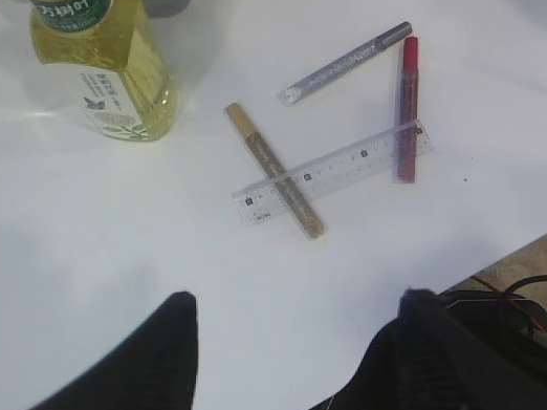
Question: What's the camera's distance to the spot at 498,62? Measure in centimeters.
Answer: 44.3cm.

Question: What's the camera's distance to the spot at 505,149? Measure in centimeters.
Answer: 42.5cm.

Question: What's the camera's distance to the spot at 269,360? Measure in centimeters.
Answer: 38.7cm.

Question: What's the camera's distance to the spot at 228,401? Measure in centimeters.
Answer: 38.1cm.

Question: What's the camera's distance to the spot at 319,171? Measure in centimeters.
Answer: 41.9cm.

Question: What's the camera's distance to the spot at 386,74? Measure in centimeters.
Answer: 44.0cm.

